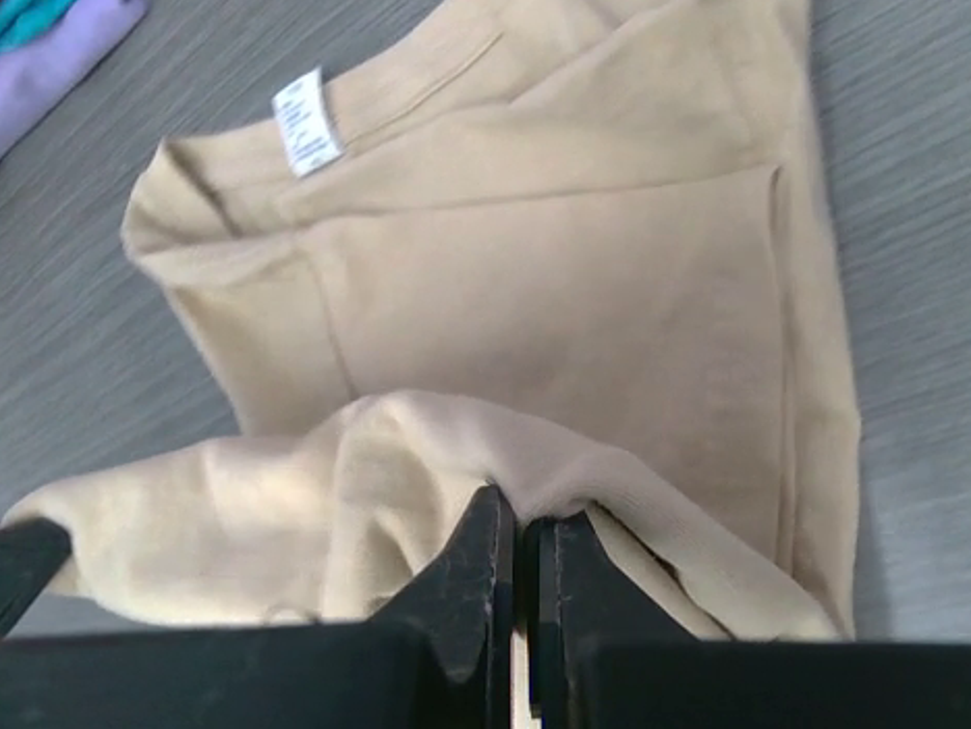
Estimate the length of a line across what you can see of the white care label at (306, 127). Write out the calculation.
True size ≈ 3.4 cm
Edge pixels: (294, 81), (318, 169)
Size in the image = √((318 − 294)² + (169 − 81)²) = 91 px
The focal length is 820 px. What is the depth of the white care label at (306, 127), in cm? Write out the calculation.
Depth = focal length × true size ÷ size in the image = 820 × 3.4 ÷ 91 = 30.6 cm
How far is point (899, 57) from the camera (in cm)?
21.2
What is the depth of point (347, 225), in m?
0.297
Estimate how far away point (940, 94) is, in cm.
20.9
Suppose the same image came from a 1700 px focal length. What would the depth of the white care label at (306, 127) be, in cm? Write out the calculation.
Depth = focal length × true size ÷ size in the image = 1700 × 3.4 ÷ 91 = 63.5 cm
